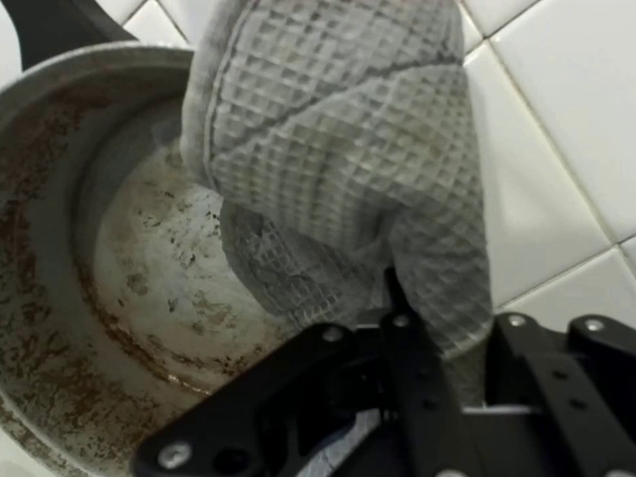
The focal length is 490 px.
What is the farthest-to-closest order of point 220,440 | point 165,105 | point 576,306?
point 576,306, point 165,105, point 220,440

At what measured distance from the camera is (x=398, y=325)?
12.2 centimetres

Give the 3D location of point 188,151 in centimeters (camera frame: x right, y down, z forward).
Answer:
(-3.1, -2.1, 11.9)

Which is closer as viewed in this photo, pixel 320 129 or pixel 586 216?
pixel 320 129

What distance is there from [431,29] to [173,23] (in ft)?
0.552

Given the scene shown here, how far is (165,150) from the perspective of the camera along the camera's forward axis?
192 mm

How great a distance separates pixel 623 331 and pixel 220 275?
0.149m

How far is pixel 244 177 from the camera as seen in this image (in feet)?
0.385

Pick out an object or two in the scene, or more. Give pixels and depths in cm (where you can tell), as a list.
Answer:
- smooth dark handle [66,26]
- pot [161,278]: 21.3 cm

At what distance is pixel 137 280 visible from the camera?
0.214m

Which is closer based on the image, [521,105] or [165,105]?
[165,105]

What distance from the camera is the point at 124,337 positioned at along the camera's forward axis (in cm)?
22.0

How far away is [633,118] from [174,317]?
21.5 centimetres

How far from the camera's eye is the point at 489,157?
0.221m

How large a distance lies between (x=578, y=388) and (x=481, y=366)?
34 mm

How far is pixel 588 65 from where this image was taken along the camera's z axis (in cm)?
20.0

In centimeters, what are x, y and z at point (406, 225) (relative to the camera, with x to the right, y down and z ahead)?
(2.1, -0.3, 11.2)

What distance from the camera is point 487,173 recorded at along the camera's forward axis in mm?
224
